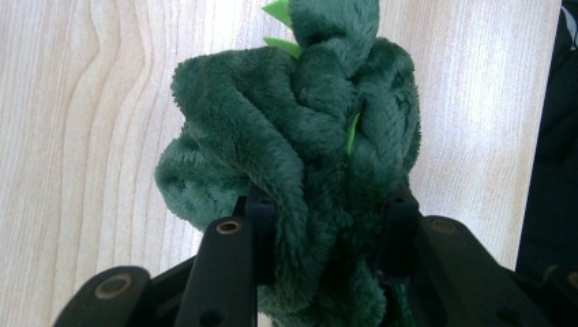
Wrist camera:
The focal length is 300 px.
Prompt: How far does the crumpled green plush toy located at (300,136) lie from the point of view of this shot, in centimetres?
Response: 7.5 cm

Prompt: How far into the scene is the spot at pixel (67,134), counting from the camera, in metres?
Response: 0.156 m

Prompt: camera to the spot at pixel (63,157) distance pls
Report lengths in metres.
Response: 0.157 m

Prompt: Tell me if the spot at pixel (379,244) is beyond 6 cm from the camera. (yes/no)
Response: yes

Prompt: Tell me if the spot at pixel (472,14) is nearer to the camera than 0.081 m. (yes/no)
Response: no

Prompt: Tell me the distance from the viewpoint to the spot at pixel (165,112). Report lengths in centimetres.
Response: 15.8 cm

